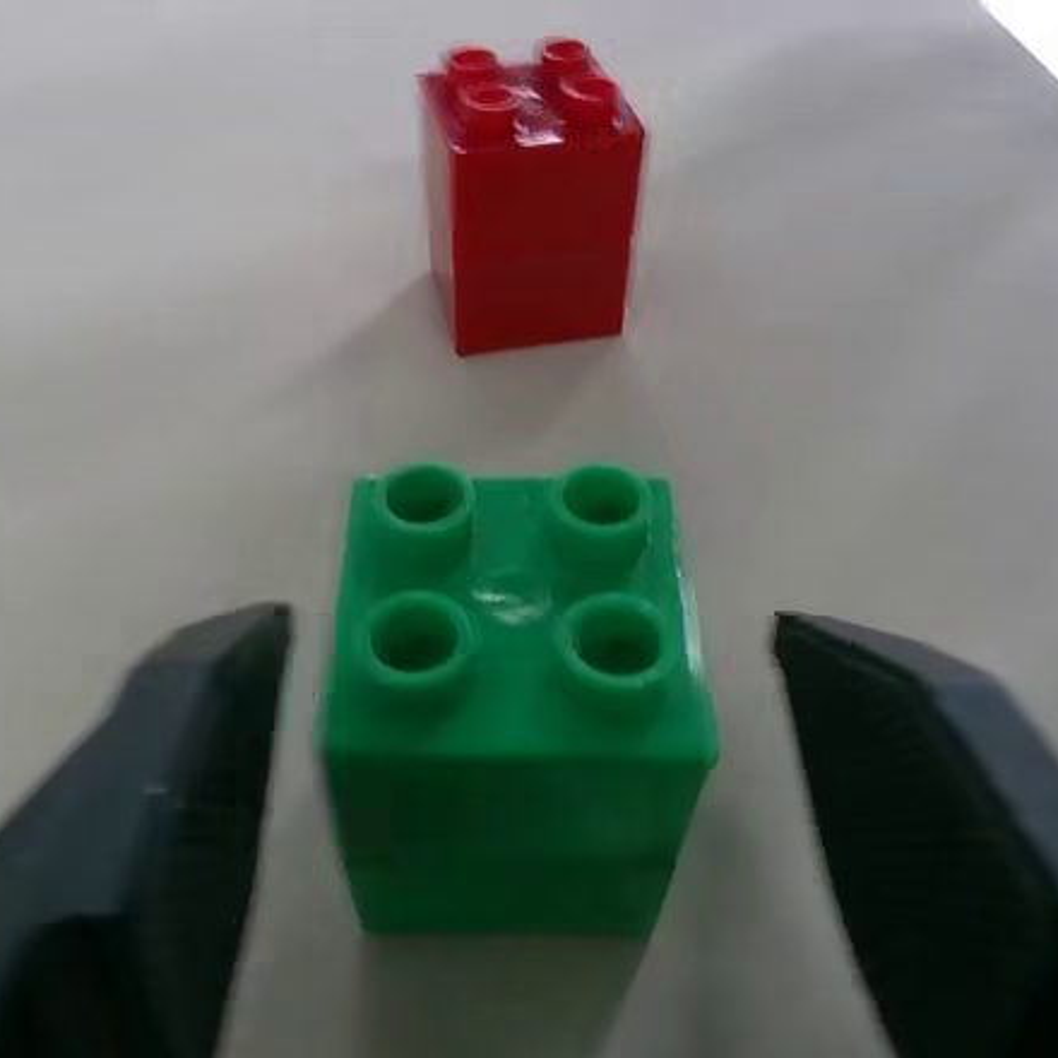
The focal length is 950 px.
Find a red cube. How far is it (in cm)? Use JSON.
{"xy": [532, 145], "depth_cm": 14.6}
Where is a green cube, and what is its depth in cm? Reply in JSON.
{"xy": [522, 732], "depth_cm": 7.9}
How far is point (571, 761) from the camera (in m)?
0.078
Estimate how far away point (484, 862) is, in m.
0.092
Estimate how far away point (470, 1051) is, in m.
0.092
